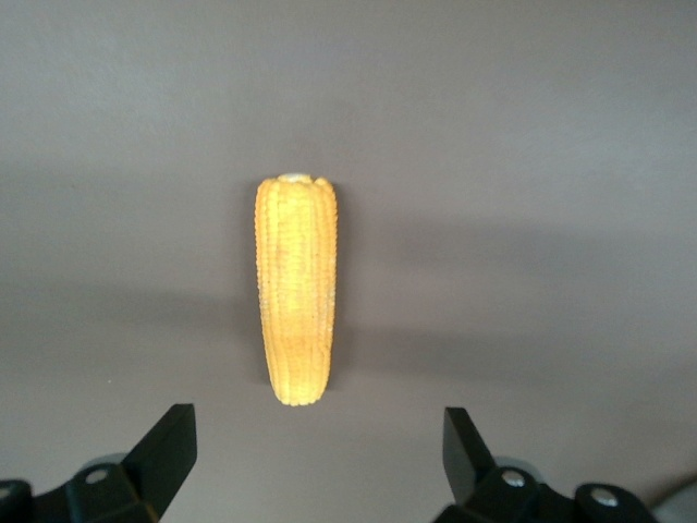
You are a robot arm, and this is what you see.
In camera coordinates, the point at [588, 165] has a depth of 28.5 centimetres.
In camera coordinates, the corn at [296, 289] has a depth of 25.4 centimetres.
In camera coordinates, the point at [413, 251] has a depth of 29.7 centimetres.
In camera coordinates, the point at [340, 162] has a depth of 28.1 centimetres.
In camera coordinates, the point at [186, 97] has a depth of 26.9 centimetres.
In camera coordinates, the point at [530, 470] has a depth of 34.7 centimetres.
